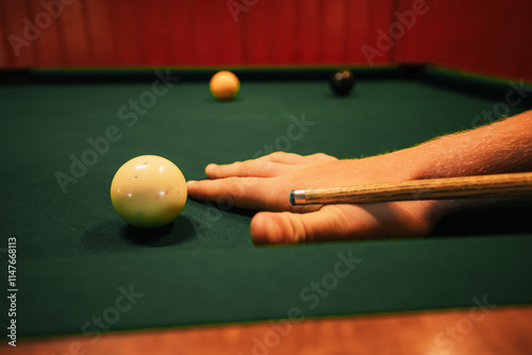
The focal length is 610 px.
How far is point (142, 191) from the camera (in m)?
0.46
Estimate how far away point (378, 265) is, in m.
0.34
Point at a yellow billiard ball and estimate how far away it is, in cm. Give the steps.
Pixel: (148, 191)
Endpoints: (111, 195), (185, 188)
Size in pixels = √((185 − 111)² + (195 − 188)²) = 74 px
Actual size ≈ 5.7 cm
Distance from the camera = focal length × actual size ÷ size in pixels = 610 × 5.7 ÷ 74 = 47.0 cm
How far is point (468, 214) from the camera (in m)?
0.46
